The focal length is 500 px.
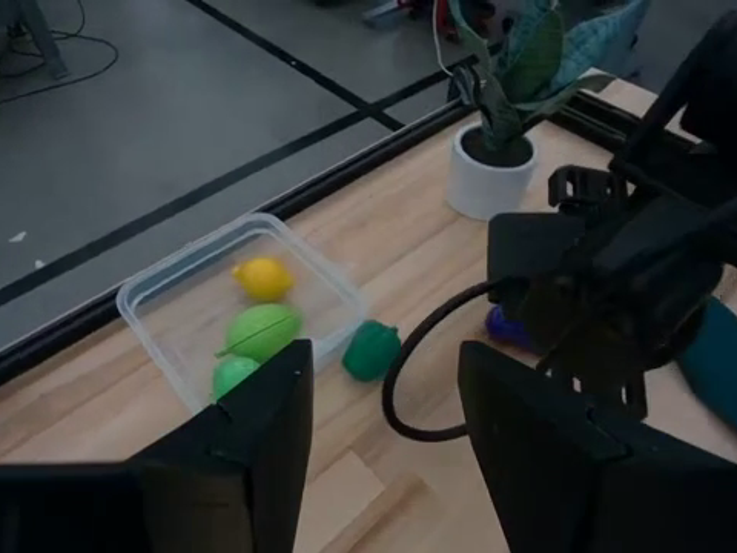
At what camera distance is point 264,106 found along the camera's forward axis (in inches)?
91.21

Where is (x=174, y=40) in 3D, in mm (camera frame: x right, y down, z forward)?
(-1080, -1308, 2701)

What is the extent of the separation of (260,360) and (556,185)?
28.2 centimetres

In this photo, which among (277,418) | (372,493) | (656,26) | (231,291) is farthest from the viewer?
(656,26)

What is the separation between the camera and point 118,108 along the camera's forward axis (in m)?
2.249

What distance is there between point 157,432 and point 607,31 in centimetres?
55.2

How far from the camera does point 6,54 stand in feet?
8.252

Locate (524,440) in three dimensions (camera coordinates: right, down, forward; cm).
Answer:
(2.4, 2.5, 7.8)

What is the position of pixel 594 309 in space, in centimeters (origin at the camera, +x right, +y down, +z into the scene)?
(10.1, 1.5, 22.7)

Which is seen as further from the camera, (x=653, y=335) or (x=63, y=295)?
(x=63, y=295)

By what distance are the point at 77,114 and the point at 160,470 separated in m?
2.648

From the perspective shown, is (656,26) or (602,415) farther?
(656,26)

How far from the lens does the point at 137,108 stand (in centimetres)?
225.7

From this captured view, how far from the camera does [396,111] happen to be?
7.658 feet

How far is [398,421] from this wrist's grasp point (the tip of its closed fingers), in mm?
321

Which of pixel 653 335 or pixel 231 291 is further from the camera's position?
pixel 231 291

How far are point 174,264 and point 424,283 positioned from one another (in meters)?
0.254

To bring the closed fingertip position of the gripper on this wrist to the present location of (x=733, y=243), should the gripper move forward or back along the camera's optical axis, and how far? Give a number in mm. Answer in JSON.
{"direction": "forward", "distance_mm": 104}

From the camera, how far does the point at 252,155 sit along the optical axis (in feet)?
6.766

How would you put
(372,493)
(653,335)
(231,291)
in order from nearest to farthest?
1. (653,335)
2. (372,493)
3. (231,291)

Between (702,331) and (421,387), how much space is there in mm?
281

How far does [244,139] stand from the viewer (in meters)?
2.135

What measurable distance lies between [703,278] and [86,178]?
2.151 m

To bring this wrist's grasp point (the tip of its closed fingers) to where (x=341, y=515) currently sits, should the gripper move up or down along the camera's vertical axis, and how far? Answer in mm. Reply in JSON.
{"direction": "down", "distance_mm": 165}

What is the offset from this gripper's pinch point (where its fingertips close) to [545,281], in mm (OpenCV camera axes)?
(81, -17, 136)

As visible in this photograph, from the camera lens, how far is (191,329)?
1.584 feet

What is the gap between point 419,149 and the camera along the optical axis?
2.255 ft
